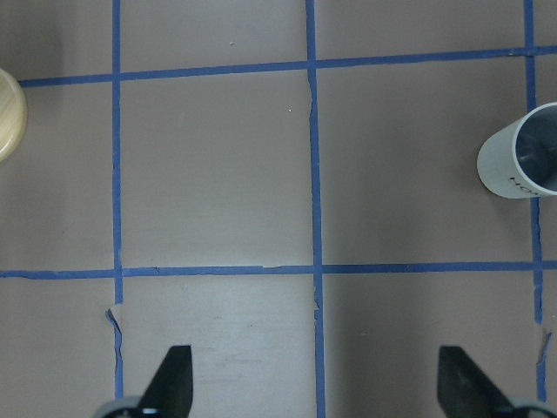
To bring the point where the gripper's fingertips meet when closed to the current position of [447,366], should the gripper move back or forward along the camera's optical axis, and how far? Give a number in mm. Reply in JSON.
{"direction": "back", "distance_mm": 23}

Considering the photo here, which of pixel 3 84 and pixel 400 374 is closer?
pixel 400 374

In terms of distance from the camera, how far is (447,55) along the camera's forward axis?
0.459m

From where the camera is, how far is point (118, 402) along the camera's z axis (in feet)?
1.586

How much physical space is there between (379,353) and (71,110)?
472 millimetres

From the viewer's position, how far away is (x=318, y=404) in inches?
18.26

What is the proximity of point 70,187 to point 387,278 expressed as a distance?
0.399m

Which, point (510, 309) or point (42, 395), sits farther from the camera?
point (42, 395)

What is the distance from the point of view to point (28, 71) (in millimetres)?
508

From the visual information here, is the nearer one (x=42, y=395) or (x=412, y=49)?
(x=412, y=49)

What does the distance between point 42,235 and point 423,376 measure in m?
0.487

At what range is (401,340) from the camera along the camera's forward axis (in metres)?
0.457

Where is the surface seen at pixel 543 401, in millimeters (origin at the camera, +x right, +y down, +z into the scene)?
(288, 214, 441)

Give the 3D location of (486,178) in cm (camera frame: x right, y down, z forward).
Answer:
(22.1, -3.2, 43.5)

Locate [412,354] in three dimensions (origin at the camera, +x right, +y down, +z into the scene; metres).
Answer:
(0.148, 0.166, 0.455)

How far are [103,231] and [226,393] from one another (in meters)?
0.245

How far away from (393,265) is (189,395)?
14.02 inches

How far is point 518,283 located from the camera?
1.466 feet

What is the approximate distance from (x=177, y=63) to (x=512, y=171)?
0.387m

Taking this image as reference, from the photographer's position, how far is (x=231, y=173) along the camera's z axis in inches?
18.90

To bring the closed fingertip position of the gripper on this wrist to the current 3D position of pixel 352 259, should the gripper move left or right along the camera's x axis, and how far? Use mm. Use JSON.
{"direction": "right", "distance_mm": 70}

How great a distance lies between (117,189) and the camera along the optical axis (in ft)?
1.617

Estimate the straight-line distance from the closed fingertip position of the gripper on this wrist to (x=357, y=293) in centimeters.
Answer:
31.4

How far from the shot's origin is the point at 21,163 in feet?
1.658

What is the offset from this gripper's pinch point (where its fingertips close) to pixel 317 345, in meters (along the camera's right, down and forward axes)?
(0.028, 0.100, 0.305)
